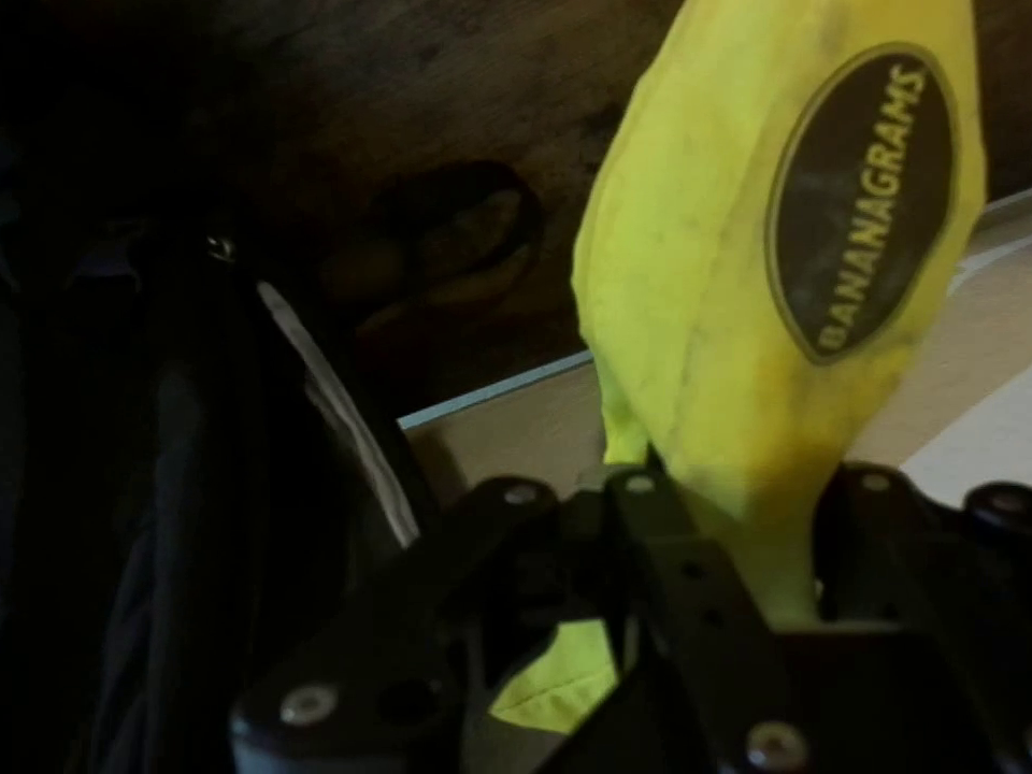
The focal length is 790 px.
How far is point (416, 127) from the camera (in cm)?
37.7
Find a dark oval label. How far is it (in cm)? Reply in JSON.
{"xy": [863, 197], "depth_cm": 12.2}
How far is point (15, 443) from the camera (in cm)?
29.9
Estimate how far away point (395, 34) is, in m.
0.354
